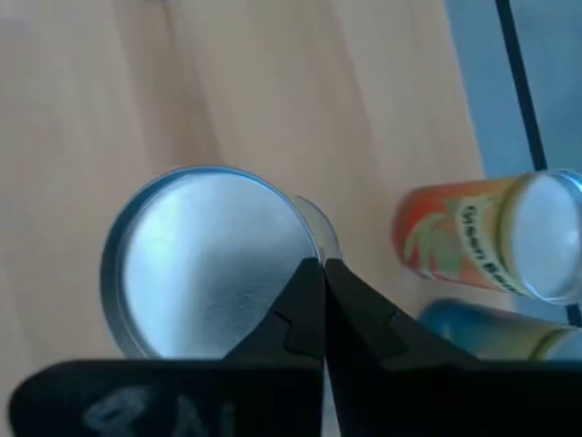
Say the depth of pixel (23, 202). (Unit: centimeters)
Approx. 33.4 cm.
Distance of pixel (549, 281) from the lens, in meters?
Approx. 0.195 m.
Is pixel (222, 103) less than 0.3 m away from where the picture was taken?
Yes.
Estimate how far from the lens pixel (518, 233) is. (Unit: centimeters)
Approx. 19.2 cm.
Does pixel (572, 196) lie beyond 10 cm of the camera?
Yes.
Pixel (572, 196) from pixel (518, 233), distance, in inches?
Approx. 1.6 in.
